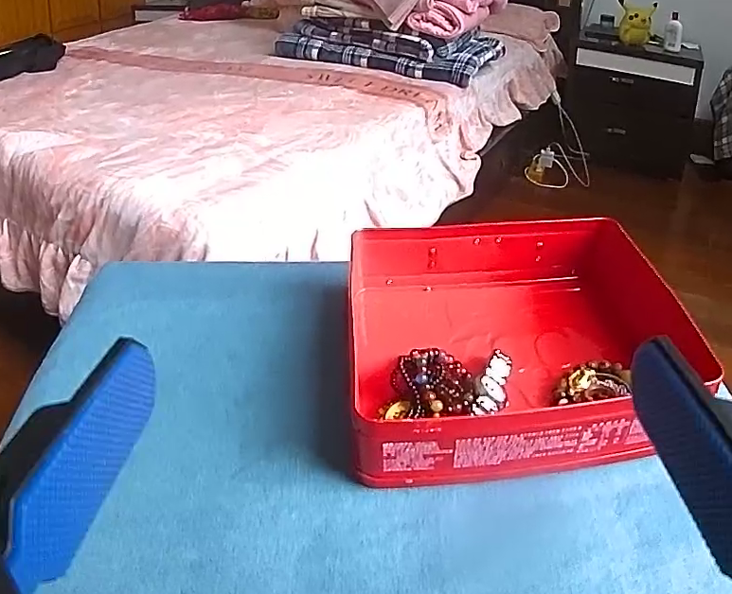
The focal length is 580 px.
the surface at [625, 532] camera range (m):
0.32
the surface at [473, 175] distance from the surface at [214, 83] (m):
0.69
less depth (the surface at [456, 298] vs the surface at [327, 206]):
surface at [456, 298]
